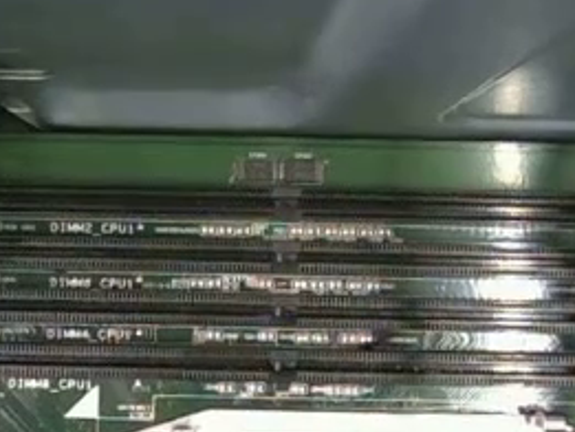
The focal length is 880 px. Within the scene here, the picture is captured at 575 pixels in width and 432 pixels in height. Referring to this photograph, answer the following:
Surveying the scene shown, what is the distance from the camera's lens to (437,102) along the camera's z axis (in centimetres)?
15.3

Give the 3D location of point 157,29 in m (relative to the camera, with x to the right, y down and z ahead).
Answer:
(-0.018, -0.026, 0.122)

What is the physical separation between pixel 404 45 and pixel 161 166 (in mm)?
62

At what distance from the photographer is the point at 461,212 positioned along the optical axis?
0.576 feet

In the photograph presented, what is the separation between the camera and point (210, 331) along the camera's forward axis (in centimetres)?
16.8

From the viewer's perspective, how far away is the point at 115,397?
0.165 metres

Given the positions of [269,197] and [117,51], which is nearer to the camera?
[117,51]

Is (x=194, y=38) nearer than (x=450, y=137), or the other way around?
(x=194, y=38)

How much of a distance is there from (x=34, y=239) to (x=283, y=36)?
0.069 meters

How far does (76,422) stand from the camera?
164 millimetres

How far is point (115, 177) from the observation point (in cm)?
16.9

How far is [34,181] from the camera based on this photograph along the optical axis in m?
0.167

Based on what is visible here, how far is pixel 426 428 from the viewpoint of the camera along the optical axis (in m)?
0.171

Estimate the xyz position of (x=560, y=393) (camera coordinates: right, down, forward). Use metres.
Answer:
(0.053, 0.035, 0.175)

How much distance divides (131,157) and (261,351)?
0.045 meters

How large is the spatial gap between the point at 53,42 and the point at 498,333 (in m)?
0.100

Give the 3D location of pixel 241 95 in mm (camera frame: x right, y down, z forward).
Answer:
(-8, -21, 156)

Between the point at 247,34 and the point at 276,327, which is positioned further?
the point at 276,327

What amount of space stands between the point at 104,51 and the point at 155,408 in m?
0.071

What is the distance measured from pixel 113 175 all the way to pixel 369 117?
1.95 inches

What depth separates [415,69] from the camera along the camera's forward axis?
13.6 centimetres
